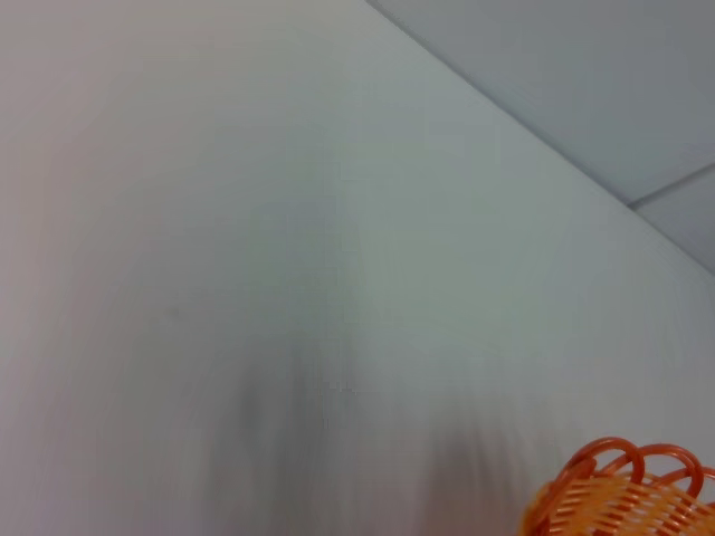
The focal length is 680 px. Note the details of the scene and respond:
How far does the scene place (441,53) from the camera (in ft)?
1.338

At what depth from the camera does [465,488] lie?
25.6cm

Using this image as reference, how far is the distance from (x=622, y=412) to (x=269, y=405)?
0.245 m

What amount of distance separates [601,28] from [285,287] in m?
0.263

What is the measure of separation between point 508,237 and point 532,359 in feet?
0.236

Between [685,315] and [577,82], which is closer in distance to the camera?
[577,82]

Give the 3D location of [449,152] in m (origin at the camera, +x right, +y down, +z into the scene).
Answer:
(0.053, -0.063, 0.363)

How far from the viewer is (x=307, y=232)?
25.4 cm

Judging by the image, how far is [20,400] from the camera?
0.158 m

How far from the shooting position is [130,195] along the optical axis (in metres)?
0.205

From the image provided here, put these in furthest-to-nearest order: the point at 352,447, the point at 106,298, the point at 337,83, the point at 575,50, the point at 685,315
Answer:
1. the point at 685,315
2. the point at 575,50
3. the point at 337,83
4. the point at 352,447
5. the point at 106,298

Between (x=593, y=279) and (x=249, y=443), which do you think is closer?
(x=249, y=443)

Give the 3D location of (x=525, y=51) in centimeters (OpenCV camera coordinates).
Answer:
(10.3, -12.8, 40.1)

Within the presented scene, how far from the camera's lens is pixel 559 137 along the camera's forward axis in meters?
0.464

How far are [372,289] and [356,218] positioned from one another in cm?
3.2

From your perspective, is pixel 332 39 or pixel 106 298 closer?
pixel 106 298

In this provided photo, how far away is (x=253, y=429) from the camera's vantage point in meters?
0.200

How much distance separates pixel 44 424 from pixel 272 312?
82 mm

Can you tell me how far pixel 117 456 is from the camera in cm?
16.9

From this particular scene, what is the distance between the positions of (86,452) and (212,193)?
0.096m

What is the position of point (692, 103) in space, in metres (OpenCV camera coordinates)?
(0.215, -0.106, 0.433)

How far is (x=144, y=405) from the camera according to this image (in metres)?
0.179

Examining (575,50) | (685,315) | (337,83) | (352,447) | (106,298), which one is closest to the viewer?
(106,298)
